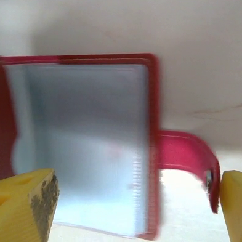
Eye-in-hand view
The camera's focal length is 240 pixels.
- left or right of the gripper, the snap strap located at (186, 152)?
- I'm going with right.
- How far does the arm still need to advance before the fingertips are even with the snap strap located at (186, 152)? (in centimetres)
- Something like 3.3 cm.
